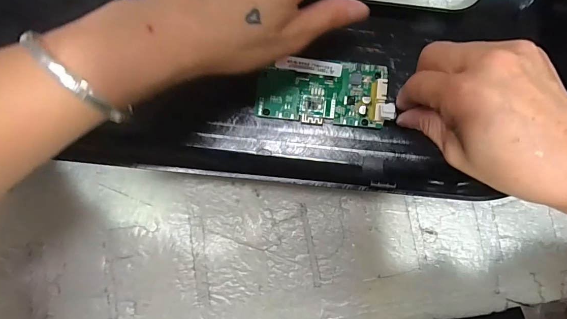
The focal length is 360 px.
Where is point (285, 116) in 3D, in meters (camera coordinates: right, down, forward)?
(0.003, -0.031, 0.265)

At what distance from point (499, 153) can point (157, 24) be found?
0.183 m

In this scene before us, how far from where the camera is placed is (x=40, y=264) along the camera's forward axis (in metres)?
0.279

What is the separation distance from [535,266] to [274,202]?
0.640 ft

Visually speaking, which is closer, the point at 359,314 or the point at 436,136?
the point at 436,136

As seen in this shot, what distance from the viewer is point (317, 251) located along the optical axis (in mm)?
260

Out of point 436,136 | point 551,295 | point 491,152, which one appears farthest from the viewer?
point 551,295

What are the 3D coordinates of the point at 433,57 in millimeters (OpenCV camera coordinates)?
(91, -62, 206)

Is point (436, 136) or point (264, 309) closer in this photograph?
point (436, 136)

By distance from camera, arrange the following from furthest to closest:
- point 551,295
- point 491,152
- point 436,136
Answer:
point 551,295 > point 436,136 > point 491,152

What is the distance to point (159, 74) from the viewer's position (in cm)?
18.8

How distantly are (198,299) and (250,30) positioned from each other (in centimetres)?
18.5

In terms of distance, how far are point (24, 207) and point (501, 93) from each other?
1.044 ft

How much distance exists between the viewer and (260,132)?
0.269 metres

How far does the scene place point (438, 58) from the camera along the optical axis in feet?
0.666

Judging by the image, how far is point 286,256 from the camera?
10.32 inches

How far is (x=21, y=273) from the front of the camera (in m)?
0.279

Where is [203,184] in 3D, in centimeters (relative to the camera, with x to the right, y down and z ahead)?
(-5.6, 1.8, 27.3)

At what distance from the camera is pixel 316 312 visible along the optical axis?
25.4cm

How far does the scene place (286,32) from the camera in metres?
0.202

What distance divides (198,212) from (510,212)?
22.8cm

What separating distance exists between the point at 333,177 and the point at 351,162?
0.057 ft

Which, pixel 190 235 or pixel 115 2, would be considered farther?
pixel 190 235
